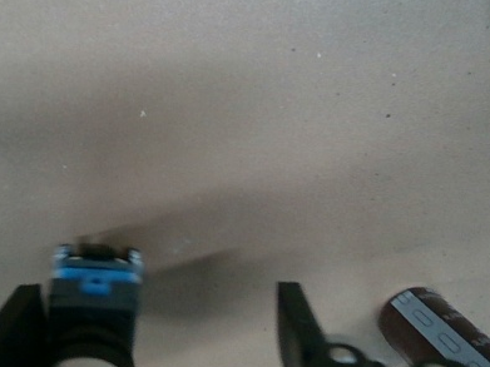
how far left or right do the fingers have to go to be in line with the red button at x=85, y=365
Answer: left 18 millimeters
Let me know the depth of the red button at x=85, y=365.
Answer: approx. 129 millimeters
